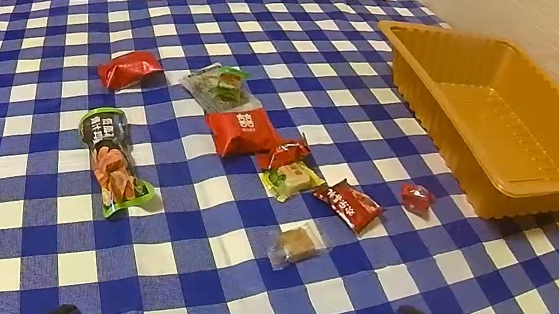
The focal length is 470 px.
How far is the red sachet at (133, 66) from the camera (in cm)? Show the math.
Actual size ≈ 6.0 cm
Edge pixels: (101, 80), (155, 57)
Size in pixels = √((155 - 101)² + (80 - 57)²) = 59 px
Depth = focal length × actual size / size in pixels = 470 × 6.0 / 59 = 47.8 cm
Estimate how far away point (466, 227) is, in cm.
36.8
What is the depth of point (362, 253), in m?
0.340
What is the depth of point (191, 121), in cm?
42.9
